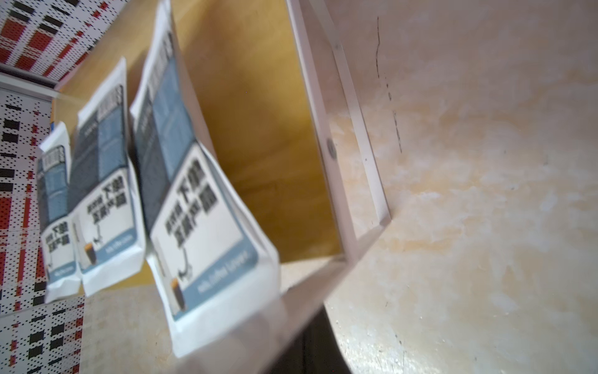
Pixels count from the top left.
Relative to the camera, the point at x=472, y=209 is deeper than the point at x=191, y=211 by 0.107 metres.
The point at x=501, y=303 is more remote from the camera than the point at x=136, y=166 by 0.060 metres.
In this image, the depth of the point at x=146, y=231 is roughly 0.103 metres.
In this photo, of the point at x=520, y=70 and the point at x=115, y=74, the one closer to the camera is the point at x=115, y=74.
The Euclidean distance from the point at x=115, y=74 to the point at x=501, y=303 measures 0.331 metres.
